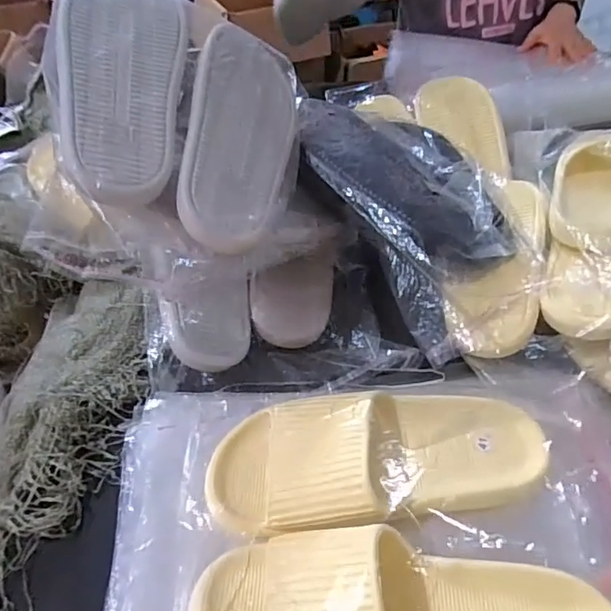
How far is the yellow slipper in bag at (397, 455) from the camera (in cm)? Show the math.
Opposite edges: (205, 474), (546, 438)
Actual size ≈ 25.9 cm
Size in the image = √((546 - 205)² + (474 - 438)²) = 343 px
Focal length ≈ 510 px
Distance = focal length · actual size / size in the image = 510 · 25.9 / 343 = 38.5 cm
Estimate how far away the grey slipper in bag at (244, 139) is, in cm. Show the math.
Opposite edges: (254, 36), (219, 253)
Actual size ≈ 21.2 cm
Size in the image = √((254 - 219)² + (253 - 36)²) = 220 px
Distance = focal length · actual size / size in the image = 510 · 21.2 / 220 = 49.1 cm
